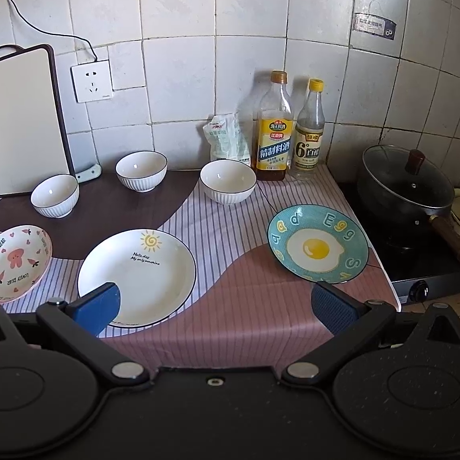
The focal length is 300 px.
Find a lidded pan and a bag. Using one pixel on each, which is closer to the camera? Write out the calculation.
Lidded pan: pixel (406, 184), depth ~ 53.0 cm
Bag: pixel (229, 139), depth ~ 66.7 cm
Comparison: 53.0 < 66.7
Closer: lidded pan
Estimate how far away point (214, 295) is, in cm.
47.6
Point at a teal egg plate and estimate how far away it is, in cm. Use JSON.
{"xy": [318, 249], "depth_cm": 53.8}
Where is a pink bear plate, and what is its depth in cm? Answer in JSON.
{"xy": [16, 261], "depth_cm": 50.7}
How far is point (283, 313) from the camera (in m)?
0.45
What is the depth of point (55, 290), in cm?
47.2
